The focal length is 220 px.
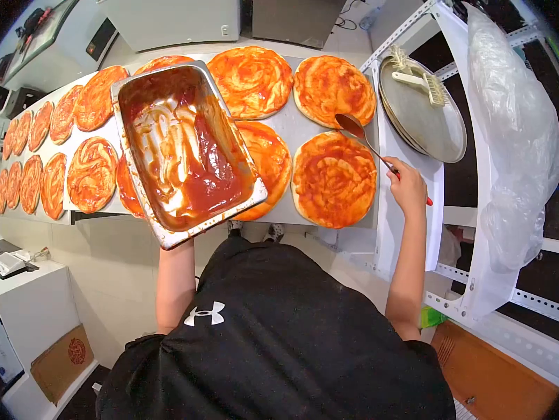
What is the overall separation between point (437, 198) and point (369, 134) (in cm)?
30.0

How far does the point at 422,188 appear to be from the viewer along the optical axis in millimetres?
343

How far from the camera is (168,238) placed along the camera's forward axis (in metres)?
0.219

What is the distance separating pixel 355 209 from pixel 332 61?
1.463 feet

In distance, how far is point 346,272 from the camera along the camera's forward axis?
1.483 metres

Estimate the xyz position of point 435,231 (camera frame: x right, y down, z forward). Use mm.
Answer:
(505, 61, 555)

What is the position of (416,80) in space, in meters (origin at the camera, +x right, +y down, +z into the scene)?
(0.392, -0.380, 0.440)

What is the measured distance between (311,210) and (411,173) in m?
0.249

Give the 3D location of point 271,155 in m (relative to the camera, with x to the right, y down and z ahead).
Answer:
(-0.019, -0.128, 0.495)

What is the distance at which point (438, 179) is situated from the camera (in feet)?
1.806

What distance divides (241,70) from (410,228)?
0.553 m

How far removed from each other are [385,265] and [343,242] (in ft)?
1.286

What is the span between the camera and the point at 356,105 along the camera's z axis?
1.726 feet

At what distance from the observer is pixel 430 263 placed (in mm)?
557

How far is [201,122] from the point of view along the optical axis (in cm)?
31.4

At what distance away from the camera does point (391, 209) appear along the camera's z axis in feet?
1.683

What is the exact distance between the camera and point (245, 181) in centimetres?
29.2

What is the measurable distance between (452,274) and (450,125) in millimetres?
463

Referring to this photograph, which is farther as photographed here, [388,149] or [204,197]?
[388,149]
